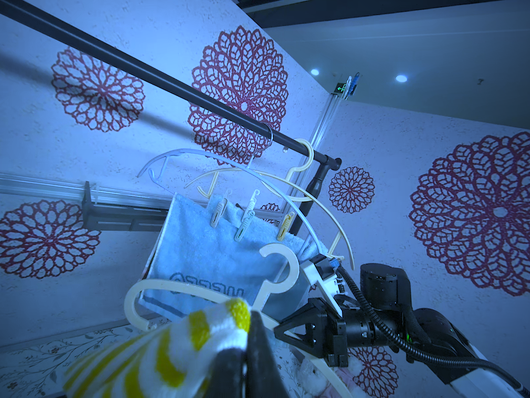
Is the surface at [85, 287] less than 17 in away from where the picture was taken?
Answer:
no
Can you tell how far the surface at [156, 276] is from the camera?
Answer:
Approximately 18.8 in.
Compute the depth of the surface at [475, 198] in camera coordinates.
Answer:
Looks like 26.4 in.
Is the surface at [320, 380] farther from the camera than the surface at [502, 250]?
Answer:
yes
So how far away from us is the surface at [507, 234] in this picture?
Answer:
That's 24.4 in.
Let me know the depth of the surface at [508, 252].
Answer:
Roughly 24.3 in.
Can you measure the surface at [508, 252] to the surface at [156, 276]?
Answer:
roughly 34.1 in
